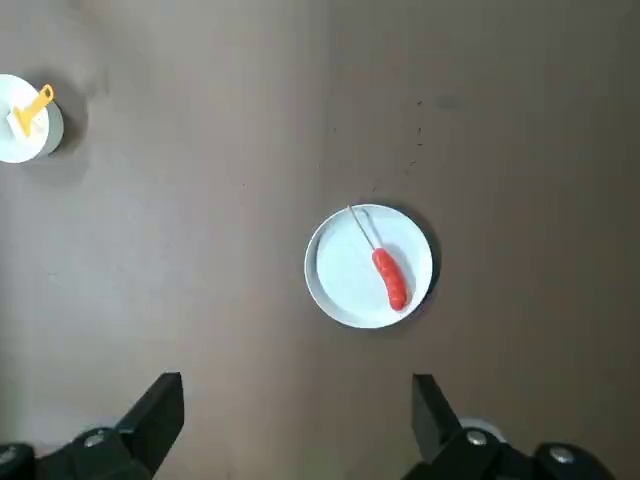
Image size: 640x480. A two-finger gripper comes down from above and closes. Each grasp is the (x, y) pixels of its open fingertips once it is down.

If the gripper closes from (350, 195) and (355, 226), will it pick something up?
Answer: Yes

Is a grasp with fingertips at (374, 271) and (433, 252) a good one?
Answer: Yes

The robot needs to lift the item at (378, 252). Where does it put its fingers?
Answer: [[371, 266], [433, 257]]

